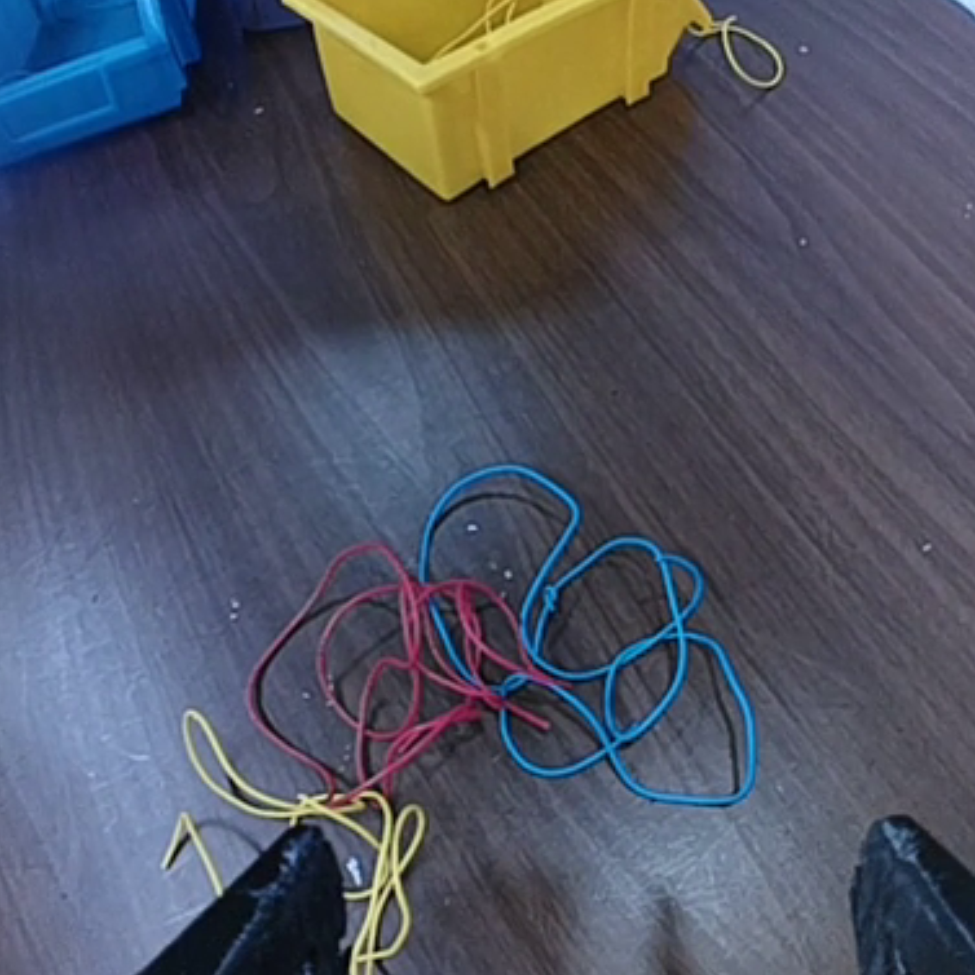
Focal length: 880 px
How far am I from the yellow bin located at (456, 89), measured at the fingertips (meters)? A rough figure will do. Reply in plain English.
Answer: roughly 0.31 metres
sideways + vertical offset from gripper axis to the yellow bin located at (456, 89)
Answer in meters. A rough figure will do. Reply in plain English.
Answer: Move the gripper 0.06 metres to the left and 0.07 metres up.
